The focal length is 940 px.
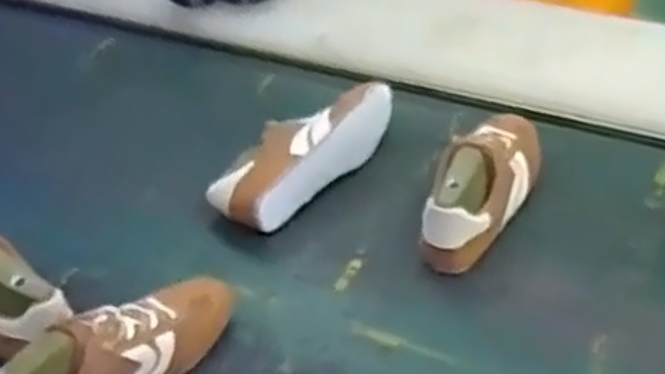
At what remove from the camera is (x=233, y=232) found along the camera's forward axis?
104.2cm

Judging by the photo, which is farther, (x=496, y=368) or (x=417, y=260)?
(x=417, y=260)

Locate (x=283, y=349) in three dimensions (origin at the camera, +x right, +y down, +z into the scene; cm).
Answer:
(-4.6, 15.2, 87.8)

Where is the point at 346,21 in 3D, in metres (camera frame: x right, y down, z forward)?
(0.019, -0.228, 1.295)

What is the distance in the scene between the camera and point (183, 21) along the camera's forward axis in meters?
1.375

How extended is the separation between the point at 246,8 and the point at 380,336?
0.658 meters

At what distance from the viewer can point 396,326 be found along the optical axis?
89.2 centimetres

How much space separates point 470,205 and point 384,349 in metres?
0.184

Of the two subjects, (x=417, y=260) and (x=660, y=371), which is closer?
(x=660, y=371)

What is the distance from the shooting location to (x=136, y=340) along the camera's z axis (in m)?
0.807

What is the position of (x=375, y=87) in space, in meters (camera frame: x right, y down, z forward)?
(0.051, -0.118, 1.112)

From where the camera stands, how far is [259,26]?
1.352m

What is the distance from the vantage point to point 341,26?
4.257 feet

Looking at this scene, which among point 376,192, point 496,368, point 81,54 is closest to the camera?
point 496,368

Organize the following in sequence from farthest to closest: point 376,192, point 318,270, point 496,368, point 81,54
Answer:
1. point 81,54
2. point 376,192
3. point 318,270
4. point 496,368

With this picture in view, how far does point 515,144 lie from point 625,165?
0.140 metres

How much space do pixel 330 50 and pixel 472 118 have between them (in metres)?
0.237

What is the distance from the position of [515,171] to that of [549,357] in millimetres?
241

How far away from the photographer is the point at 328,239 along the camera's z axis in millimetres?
1021

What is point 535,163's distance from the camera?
42.28 inches

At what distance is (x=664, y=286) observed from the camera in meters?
0.947

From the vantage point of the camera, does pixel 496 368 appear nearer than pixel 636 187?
Yes

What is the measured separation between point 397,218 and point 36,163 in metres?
0.480
